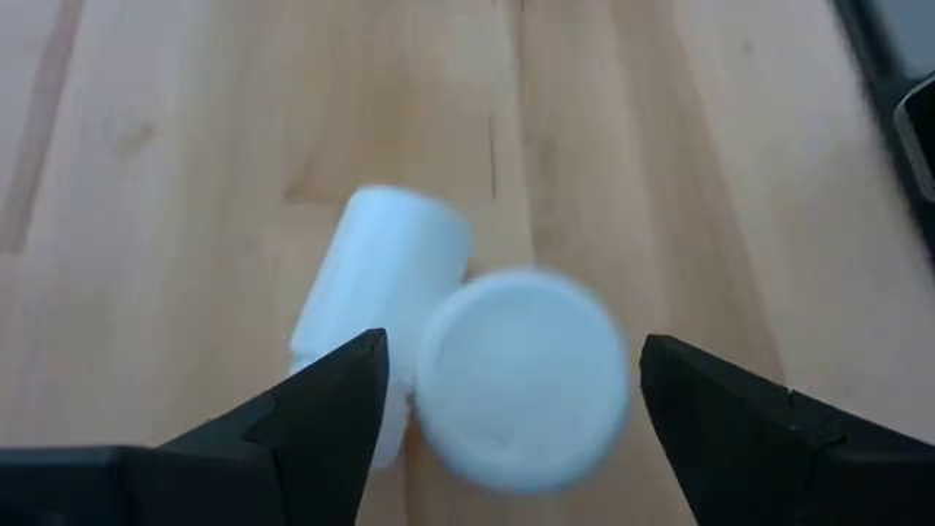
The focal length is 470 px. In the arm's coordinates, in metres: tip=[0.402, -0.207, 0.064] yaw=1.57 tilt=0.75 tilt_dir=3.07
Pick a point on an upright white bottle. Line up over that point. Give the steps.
Upright white bottle: at (525, 379)
Spot straight below the gripper: (515, 350)
Gap right in the image ≈ -0.003 m
Gap up in the image ≈ -0.011 m
Image right, in the arm's axes = (cos(yaw), sin(yaw)) = (cos(1.57), sin(1.57)) = (0.001, 1.000)
Image up, in the arm's axes = (-sin(yaw), cos(yaw)) = (-1.000, 0.001)
Move = gap right × image right + gap up × image up = -0.003 × (0.001, 1.000) + (-0.011) × (-1.000, 0.001) = (0.011, -0.003) m
New position = tip + move = (0.402, -0.207) + (0.011, -0.003) = (0.413, -0.210) m
Length of the move = √(0.011² + (-0.003)²) = 0.011 m
Lined up to begin with (within 0.02 m)? 0.011 < 0.02, so yes
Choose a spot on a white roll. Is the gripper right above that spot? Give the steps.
White roll: at (377, 298)
Spot straight below the gripper: (515, 350)
Gap right in the image ≈ -0.034 m
Gap up in the image ≈ 0.014 m
Image right, in the arm's axes = (cos(yaw), sin(yaw)) = (cos(1.57), sin(1.57)) = (0.001, 1.000)
Image up, in the arm's axes = (-sin(yaw), cos(yaw)) = (-1.000, 0.001)
Move = gap right × image right + gap up × image up = -0.034 × (0.001, 1.000) + 0.014 × (-1.000, 0.001) = (-0.014, -0.034) m
New position = tip + move = (0.402, -0.207) + (-0.014, -0.034) = (0.388, -0.241) m
Length of the move = √((-0.014)² + (-0.034)²) = 0.037 m
Lined up (within 0.02 m)? 0.037 ≥ 0.02, so no
